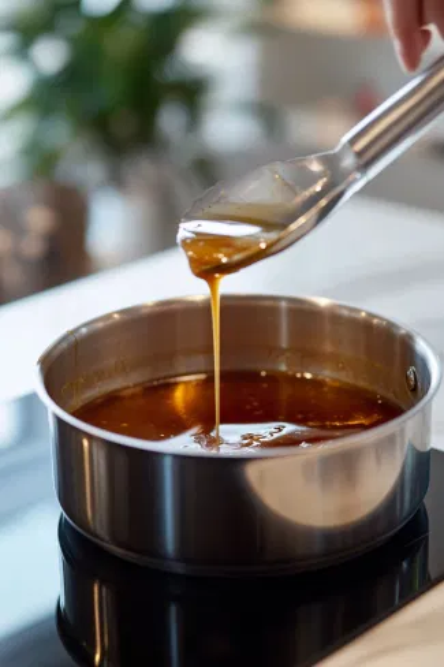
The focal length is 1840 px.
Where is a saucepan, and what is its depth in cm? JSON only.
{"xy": [241, 481], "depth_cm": 80.1}
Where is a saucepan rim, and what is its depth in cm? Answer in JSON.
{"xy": [241, 453], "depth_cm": 81.4}
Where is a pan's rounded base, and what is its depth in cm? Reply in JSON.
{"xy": [246, 567], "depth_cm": 82.4}
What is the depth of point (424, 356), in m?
0.910
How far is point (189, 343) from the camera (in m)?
1.006
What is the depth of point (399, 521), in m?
0.855
